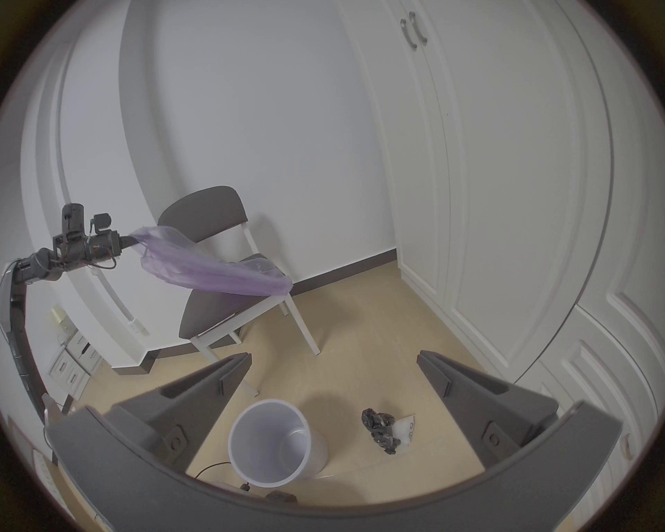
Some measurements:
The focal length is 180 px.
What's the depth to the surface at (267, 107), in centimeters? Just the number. 69.2
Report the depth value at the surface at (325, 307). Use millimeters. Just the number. 1032
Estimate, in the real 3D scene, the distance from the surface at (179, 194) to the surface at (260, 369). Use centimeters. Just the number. 103.4
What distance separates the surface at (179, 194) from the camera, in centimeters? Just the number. 77.1
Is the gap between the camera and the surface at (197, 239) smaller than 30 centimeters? No.
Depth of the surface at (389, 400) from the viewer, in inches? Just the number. 20.4
